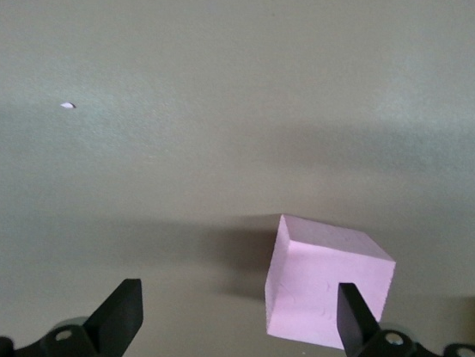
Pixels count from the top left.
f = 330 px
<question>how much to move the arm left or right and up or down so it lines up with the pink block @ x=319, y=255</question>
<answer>43 mm to the right, 13 mm up.</answer>
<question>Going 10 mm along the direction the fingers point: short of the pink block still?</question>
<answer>Yes.</answer>
